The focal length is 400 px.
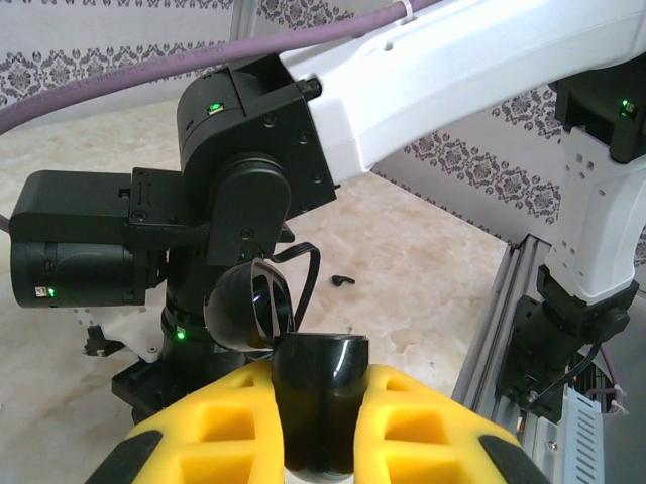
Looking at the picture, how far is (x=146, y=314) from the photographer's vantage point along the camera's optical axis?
28.8 centimetres

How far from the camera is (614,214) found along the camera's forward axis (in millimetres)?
311

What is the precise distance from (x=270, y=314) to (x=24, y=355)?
1.181 feet

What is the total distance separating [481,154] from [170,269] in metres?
0.67

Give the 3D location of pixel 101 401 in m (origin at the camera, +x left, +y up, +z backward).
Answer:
(0.179, -0.131, -0.328)

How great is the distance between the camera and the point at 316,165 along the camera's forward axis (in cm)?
18.0

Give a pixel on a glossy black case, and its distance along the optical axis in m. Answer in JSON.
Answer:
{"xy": [323, 388], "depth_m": 0.074}

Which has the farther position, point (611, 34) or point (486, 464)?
point (611, 34)

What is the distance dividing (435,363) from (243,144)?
1.237ft

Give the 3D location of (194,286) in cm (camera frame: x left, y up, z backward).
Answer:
(6.8, -2.3, -22.1)

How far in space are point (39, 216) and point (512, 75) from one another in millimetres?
229

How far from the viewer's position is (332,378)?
74 mm

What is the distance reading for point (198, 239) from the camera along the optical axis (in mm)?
193

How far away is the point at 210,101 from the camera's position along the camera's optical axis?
0.590 feet

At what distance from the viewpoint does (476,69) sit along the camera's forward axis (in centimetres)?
18.1

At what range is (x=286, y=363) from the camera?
78mm

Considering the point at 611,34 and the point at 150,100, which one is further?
the point at 150,100

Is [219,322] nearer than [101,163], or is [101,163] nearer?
[219,322]
